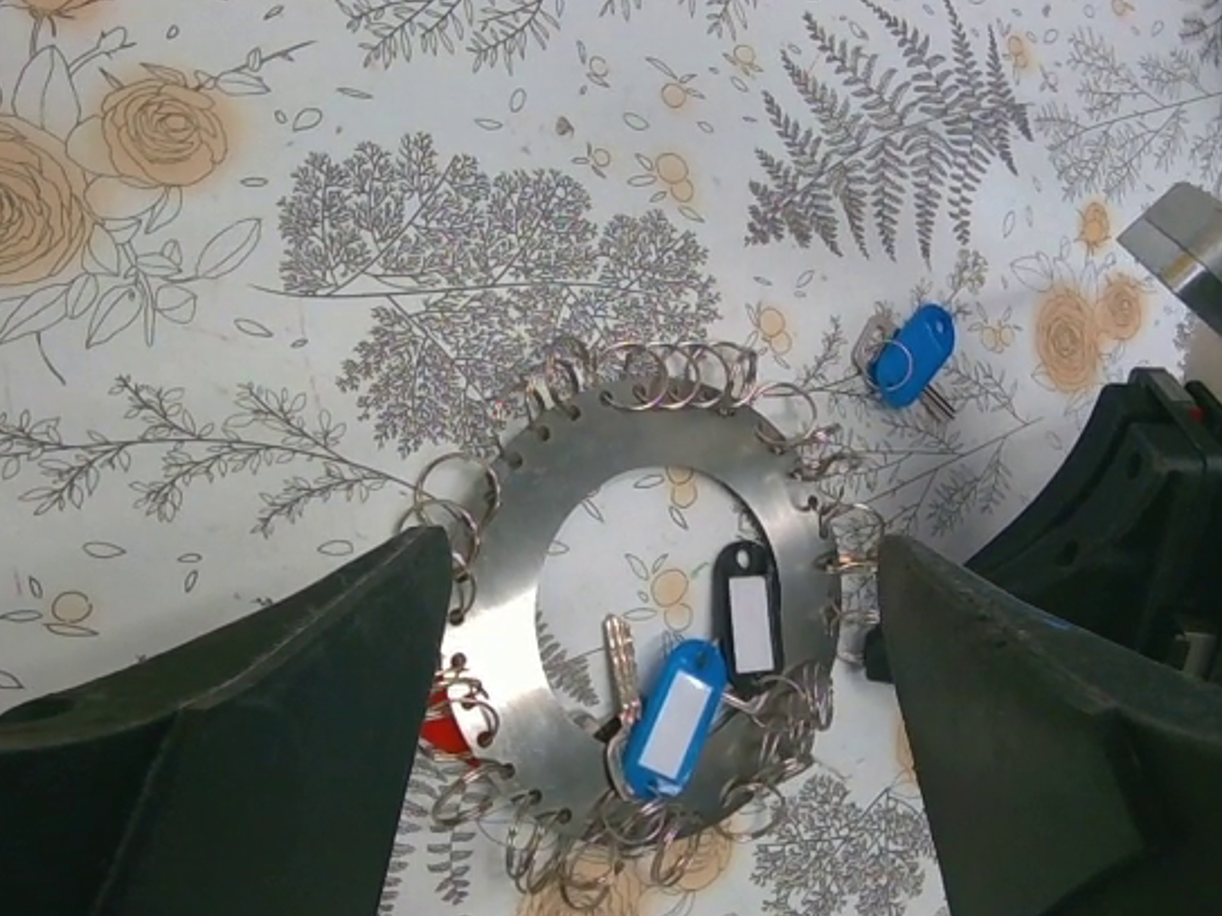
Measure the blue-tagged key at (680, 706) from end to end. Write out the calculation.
Real size ≈ 4.9 cm
Endpoints: (644, 798), (706, 643)
Apparent size = √((706 − 644)² + (798 − 643)²) = 167 px
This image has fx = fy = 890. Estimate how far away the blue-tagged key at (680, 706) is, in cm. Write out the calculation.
Distance = focal length × real size / apparent size = 890 × 4.9 / 167 = 26.1 cm
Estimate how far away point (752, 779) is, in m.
0.285
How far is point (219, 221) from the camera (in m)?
0.218
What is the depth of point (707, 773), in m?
0.277
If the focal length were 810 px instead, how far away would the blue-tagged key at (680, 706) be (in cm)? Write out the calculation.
Distance = focal length × real size / apparent size = 810 × 4.9 / 167 = 23.8 cm
